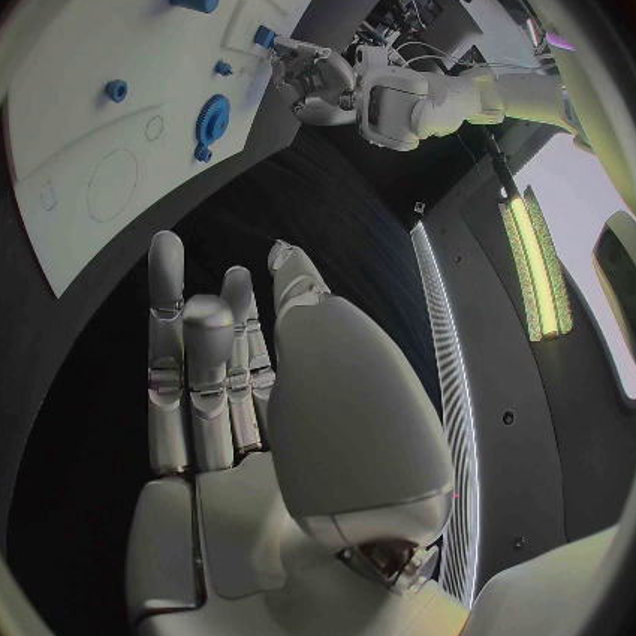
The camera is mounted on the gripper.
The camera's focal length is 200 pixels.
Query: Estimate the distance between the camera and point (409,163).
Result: That's 2.32 m.
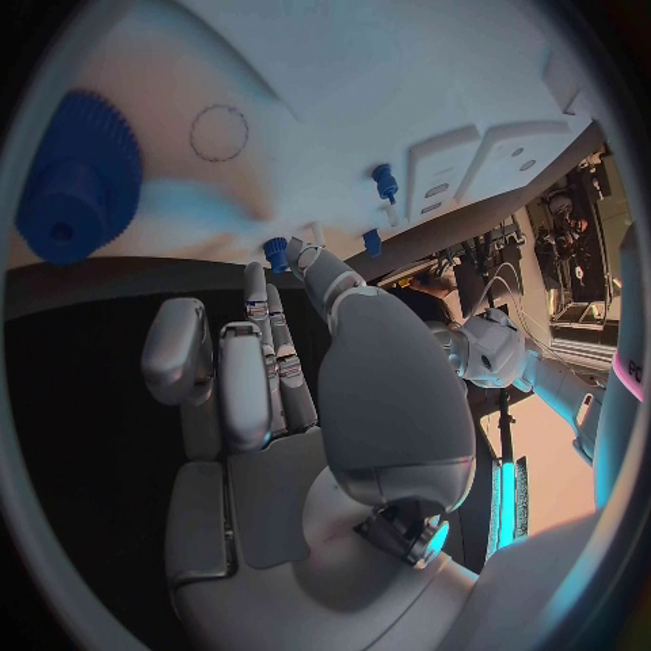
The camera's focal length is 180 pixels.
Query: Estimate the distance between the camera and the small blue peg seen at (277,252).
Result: That's 0.15 m.
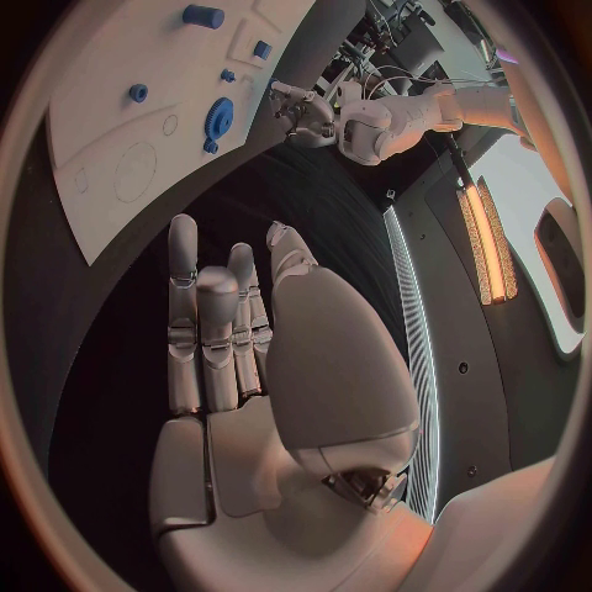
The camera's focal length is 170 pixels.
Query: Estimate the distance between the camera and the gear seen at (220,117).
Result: That's 0.19 m.
